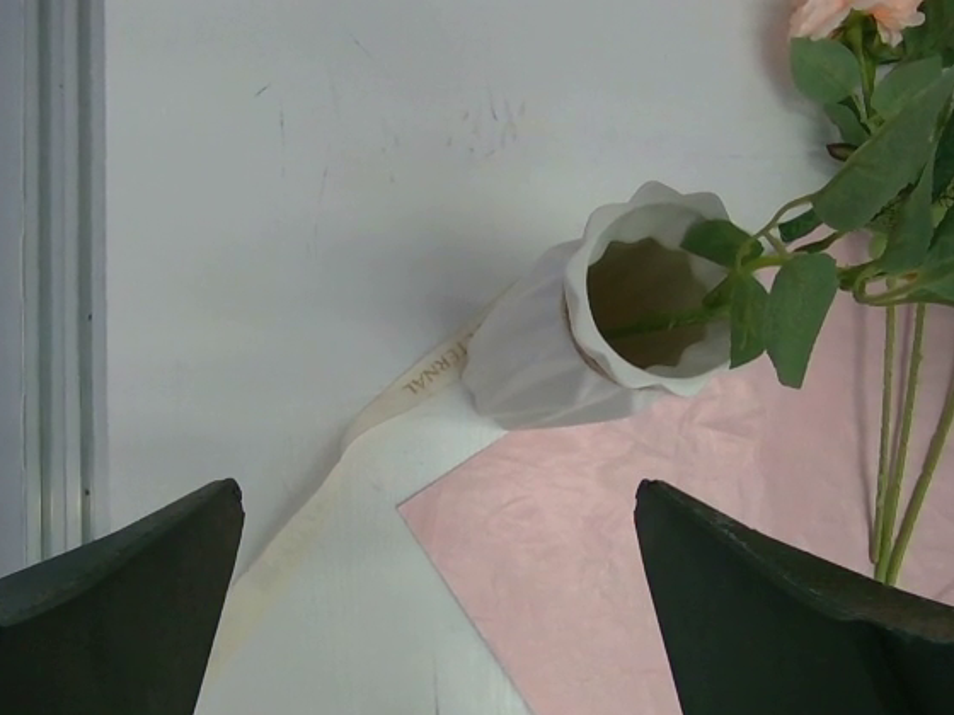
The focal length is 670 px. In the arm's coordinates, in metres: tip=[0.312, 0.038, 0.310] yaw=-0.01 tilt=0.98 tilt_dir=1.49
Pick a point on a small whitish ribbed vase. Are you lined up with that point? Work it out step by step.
Small whitish ribbed vase: pixel (544, 366)
Where the gripper would land if it went straight down: (396, 487)
Error right in the picture ≈ 0.052 m
Error up in the picture ≈ 0.048 m
Picture right, in the arm's axes = (cos(yaw), sin(yaw)) = (cos(-0.01), sin(-0.01)) = (1.000, -0.010)
Picture up, in the arm's axes = (-sin(yaw), cos(yaw)) = (0.010, 1.000)
Move = error right × picture right + error up × picture up = 0.052 × (1.000, -0.010) + 0.048 × (0.010, 1.000) = (0.052, 0.047) m
Goal = tip + move = (0.312, 0.038) + (0.052, 0.047) = (0.364, 0.085) m
Distance to move = √(0.052² + 0.047²) = 0.070 m
Lined up (within 0.02 m)? 0.070 ≥ 0.02, so no
